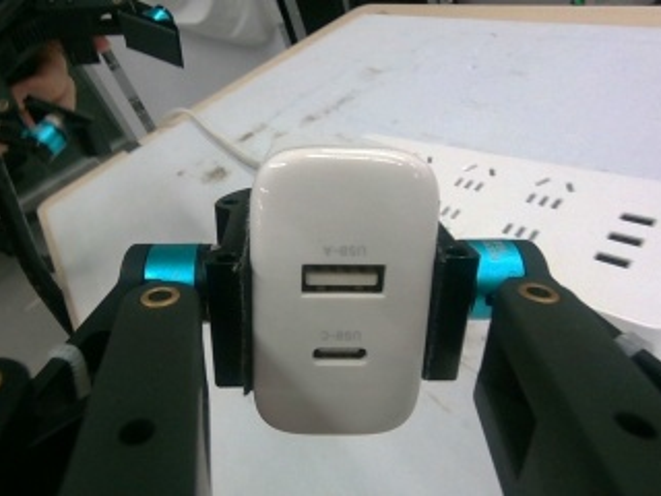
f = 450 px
Input: For this photo, is the small white plug adapter at (343, 201) or the power strip at (626, 232) closer to the camera?
Output: The small white plug adapter.
Input: What gripper opening do I need for the small white plug adapter at (343, 201)? In cm, please.
Output: Approx. 3.4 cm.
